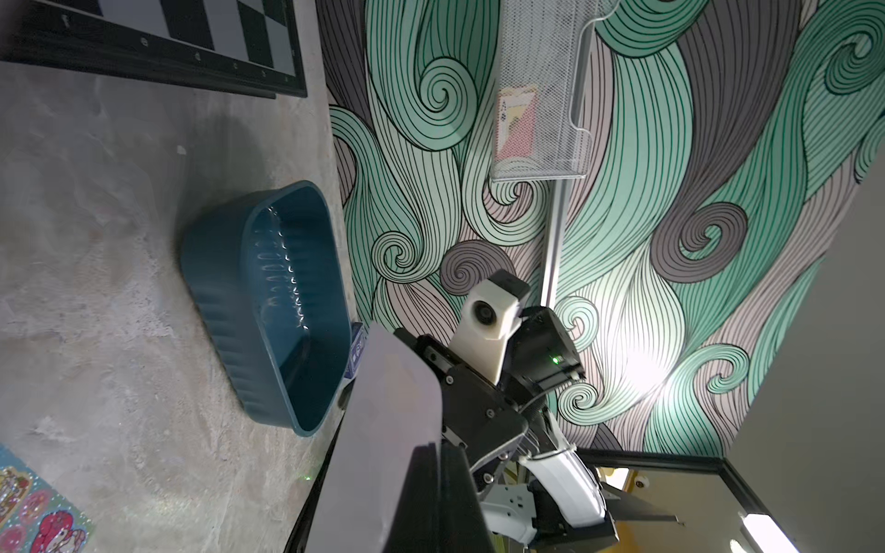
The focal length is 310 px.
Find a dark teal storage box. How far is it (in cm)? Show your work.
Pixel: (259, 258)
Edge pixels: (208, 332), (344, 298)
Size in pixels = √((344 − 208)² + (332 − 298)²) = 140 px
True size ≈ 16.2 cm
Depth = focal length × true size ÷ size in pixels = 310 × 16.2 ÷ 140 = 35.9 cm
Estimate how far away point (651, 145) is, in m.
0.56
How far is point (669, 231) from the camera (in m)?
0.61
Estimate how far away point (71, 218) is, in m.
0.18
